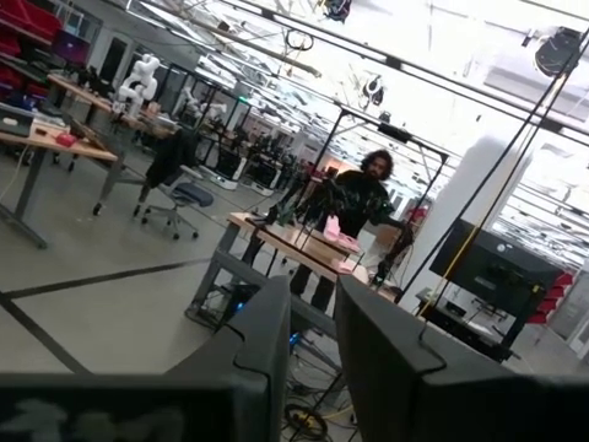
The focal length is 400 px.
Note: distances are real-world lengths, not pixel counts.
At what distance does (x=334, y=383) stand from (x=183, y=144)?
8.876 feet

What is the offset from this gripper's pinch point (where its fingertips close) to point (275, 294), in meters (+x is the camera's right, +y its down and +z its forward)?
(-0.009, -0.003, -0.019)

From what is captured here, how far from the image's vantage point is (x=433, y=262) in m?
2.48

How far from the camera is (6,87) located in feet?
13.01

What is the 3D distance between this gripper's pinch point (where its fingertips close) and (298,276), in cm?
269.9

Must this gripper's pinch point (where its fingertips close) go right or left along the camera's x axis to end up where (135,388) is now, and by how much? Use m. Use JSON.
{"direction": "left", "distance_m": 0.018}

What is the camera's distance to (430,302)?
2.41 m

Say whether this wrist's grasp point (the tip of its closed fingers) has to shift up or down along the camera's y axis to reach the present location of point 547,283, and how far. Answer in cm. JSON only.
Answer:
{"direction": "down", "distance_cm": 31.6}

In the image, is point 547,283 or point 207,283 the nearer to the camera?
point 547,283

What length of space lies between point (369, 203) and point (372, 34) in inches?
102.59

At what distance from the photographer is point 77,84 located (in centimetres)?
398.7

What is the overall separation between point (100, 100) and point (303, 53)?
268.7 centimetres

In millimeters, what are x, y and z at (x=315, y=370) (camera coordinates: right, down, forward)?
(143, 1024, 2730)

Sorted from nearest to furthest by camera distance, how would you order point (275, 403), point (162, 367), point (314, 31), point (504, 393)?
point (504, 393), point (275, 403), point (162, 367), point (314, 31)

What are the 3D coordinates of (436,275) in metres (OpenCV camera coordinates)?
(0.941, 0.365, 2.702)

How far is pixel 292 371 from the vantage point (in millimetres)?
2672

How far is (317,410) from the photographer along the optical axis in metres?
2.49

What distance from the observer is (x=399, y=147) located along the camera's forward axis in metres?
3.22

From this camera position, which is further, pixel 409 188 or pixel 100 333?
pixel 409 188

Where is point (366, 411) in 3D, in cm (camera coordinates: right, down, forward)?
(1.4, 3.8, 8.0)

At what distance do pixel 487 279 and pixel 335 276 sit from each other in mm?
883

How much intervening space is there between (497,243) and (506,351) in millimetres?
602

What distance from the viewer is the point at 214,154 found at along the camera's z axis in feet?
17.16

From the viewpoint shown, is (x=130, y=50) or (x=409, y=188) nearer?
(x=409, y=188)

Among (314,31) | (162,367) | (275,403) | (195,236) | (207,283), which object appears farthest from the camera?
(195,236)

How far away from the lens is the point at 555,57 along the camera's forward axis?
3.29 m

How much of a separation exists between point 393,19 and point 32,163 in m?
3.87
